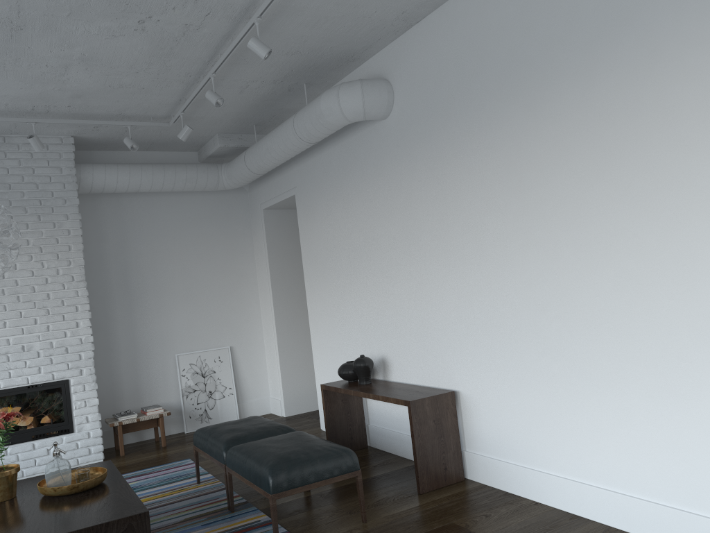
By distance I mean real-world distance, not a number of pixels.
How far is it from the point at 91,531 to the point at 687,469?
285 cm

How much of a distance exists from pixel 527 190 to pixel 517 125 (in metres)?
0.39

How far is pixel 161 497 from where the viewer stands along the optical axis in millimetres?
4597

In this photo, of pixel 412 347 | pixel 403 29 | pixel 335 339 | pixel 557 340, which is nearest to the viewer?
pixel 557 340

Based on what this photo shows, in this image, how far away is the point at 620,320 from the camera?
10.2 feet

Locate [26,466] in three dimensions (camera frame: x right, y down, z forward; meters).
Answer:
(-3.04, 1.85, 5.68)

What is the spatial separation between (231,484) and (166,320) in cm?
327

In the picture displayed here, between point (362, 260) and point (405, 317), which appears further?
point (362, 260)

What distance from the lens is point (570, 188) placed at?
10.9 feet

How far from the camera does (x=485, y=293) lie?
3.98 meters

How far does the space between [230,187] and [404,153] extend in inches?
117

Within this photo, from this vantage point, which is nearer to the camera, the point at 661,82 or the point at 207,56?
the point at 661,82

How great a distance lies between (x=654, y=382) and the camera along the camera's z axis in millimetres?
2984

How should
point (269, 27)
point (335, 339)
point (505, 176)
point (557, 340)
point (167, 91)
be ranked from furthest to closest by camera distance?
point (335, 339)
point (167, 91)
point (269, 27)
point (505, 176)
point (557, 340)

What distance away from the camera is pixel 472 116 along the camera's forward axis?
3.95 meters

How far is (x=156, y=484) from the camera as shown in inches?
195

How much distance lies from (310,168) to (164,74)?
1715 millimetres

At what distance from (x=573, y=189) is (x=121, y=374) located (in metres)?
5.28

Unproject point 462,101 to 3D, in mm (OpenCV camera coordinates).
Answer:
(702, -1079, 4029)

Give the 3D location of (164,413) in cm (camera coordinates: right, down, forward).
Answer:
(-198, 152, 638)

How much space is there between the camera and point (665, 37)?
9.16ft

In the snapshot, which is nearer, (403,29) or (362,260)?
(403,29)

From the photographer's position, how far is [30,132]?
588 centimetres
